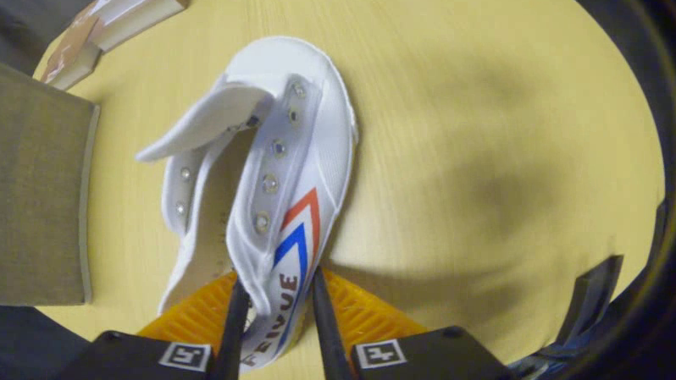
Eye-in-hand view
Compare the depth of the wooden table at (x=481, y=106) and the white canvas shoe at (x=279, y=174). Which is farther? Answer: the wooden table
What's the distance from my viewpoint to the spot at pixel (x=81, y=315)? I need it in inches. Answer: 8.0 in
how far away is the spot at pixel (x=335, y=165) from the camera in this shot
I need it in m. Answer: 0.152 m
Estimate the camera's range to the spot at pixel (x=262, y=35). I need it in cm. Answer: 21.4 cm
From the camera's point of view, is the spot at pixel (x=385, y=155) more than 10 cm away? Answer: yes
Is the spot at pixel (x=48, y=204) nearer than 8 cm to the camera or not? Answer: no
